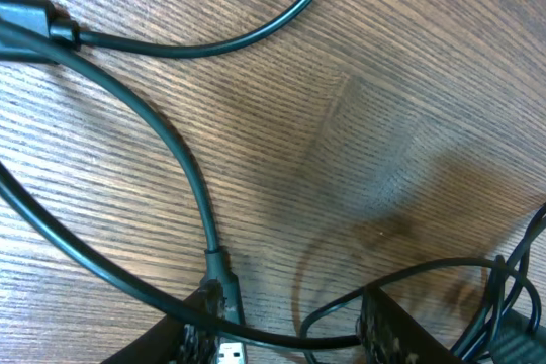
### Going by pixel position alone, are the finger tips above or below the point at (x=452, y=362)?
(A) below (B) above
B

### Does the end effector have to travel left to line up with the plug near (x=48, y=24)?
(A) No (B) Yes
B

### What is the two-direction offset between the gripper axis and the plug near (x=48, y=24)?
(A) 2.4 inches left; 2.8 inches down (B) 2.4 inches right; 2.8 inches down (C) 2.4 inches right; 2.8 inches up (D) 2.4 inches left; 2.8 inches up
D

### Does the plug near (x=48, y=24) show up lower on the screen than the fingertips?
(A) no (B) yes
A

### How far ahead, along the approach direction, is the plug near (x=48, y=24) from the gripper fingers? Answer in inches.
0.7 inches

